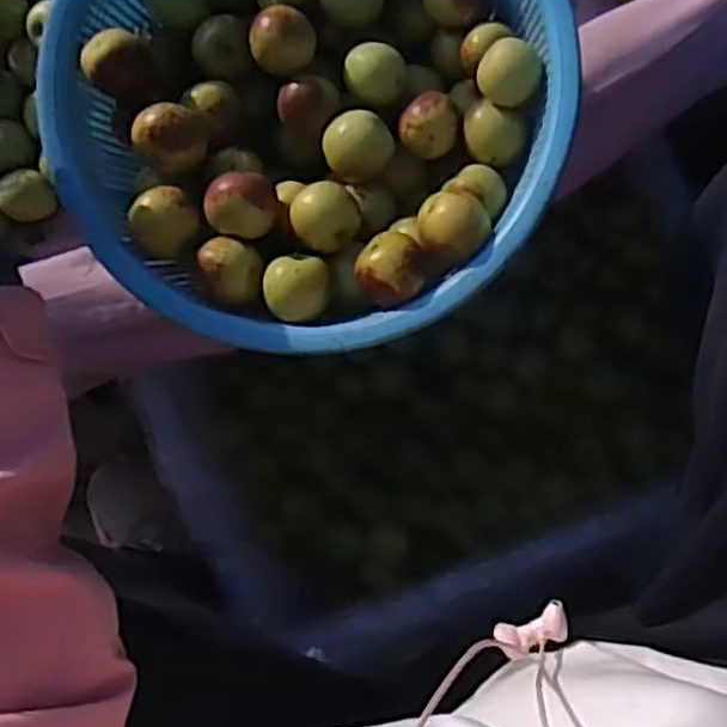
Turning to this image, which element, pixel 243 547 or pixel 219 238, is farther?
pixel 243 547

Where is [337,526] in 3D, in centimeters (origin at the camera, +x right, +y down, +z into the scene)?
(-1.8, 12.3, 64.5)

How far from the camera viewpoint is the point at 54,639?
13.63 inches

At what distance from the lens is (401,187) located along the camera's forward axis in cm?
46.6

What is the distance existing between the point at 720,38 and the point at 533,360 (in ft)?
0.891

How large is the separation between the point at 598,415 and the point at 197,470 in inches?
12.05

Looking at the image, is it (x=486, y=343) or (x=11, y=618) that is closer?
(x=11, y=618)

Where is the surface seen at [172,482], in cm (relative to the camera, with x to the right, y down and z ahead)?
(-13.9, 8.7, 63.5)

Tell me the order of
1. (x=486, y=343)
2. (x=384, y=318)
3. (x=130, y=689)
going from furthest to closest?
(x=486, y=343) → (x=384, y=318) → (x=130, y=689)

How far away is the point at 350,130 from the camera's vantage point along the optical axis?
1.423 feet

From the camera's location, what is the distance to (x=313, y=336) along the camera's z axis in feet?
1.349

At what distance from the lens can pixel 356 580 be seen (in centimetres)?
64.5

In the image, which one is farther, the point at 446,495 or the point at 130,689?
the point at 446,495

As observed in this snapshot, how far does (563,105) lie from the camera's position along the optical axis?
392mm

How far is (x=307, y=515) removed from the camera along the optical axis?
654 millimetres

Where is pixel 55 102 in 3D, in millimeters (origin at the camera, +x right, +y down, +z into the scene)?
(-156, -133, 436)

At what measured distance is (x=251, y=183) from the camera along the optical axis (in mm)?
415

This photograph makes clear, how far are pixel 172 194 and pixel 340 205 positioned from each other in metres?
0.084

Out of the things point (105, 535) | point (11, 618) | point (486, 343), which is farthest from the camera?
point (105, 535)

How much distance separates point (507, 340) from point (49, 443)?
38.2 centimetres

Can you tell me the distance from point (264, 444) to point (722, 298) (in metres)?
0.383

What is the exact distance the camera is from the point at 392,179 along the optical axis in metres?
0.464

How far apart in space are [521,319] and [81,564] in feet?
1.271
